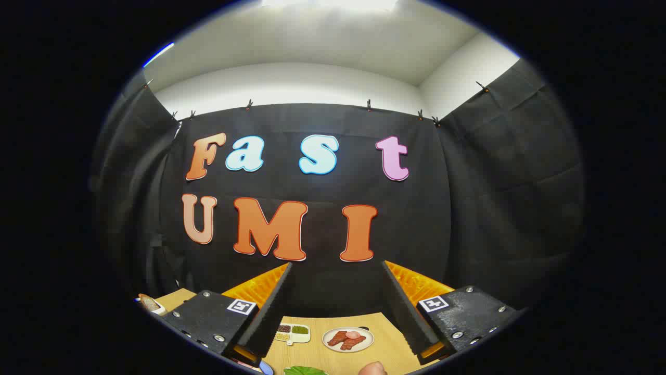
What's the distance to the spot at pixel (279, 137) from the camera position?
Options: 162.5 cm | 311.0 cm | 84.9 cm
84.9 cm

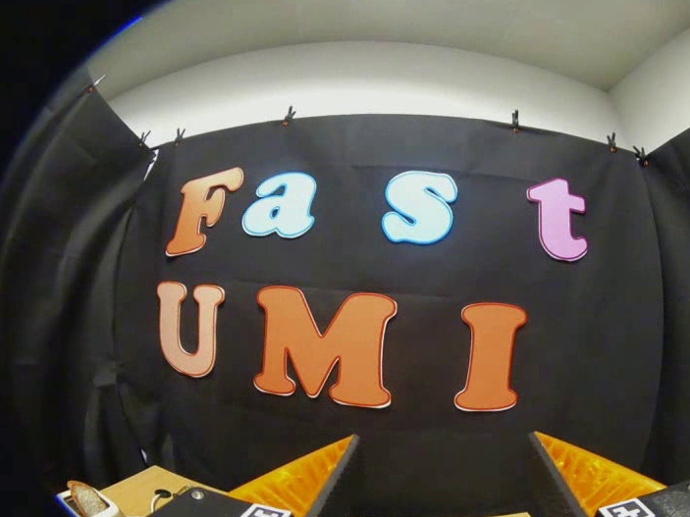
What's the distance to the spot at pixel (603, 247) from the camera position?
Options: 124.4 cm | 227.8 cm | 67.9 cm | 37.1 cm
67.9 cm

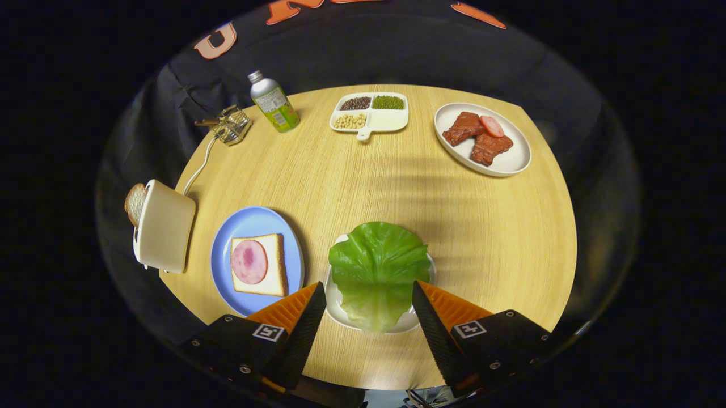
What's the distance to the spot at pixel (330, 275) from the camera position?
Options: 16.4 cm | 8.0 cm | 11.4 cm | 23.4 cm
23.4 cm

